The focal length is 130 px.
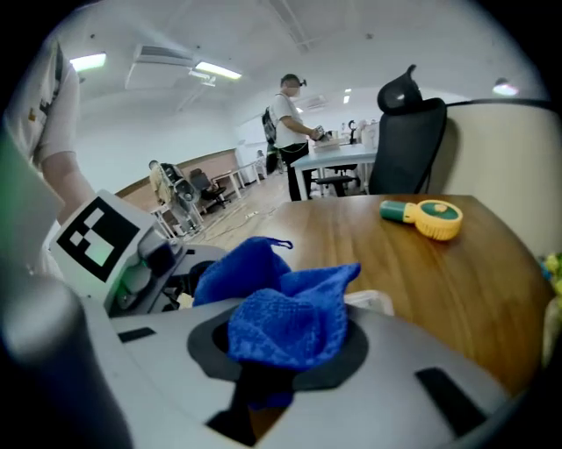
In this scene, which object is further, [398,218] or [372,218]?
[372,218]

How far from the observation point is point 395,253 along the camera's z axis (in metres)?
0.15

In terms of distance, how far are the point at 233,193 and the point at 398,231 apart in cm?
418.2

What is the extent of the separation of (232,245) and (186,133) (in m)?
3.07

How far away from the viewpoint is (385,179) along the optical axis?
54.7 cm

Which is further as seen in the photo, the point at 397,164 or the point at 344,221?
the point at 397,164

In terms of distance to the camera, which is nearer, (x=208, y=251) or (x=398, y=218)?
(x=208, y=251)

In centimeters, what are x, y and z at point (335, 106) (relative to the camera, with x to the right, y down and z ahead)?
(145.8, -328.5, 277.2)

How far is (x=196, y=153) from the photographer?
2.73 meters

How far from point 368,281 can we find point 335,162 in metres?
1.02

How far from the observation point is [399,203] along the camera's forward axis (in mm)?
190

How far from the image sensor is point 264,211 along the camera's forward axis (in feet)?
7.50

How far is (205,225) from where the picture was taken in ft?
8.02

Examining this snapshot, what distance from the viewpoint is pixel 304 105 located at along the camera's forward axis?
3012mm

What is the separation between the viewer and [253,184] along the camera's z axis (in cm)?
446.6

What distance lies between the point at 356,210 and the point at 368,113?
14.242ft

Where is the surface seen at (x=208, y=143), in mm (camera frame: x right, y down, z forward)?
(-2035, -2266, 3022)

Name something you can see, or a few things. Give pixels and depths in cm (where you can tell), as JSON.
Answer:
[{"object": "calculator", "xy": [373, 302], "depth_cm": 9.4}, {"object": "cloth", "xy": [290, 325]}]
